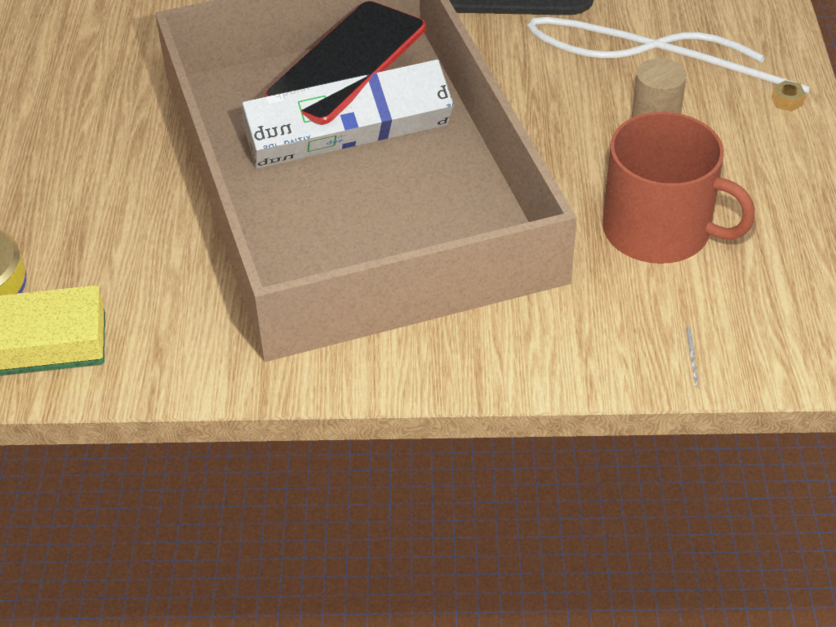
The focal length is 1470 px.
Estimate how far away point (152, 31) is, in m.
1.46
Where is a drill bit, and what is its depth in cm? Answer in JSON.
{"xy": [692, 355], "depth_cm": 115.3}
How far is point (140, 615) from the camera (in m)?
2.01
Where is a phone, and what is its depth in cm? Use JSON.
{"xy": [350, 56], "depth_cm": 133.0}
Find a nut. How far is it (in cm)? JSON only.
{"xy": [788, 95], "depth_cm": 135.0}
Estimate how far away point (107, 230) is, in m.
1.26
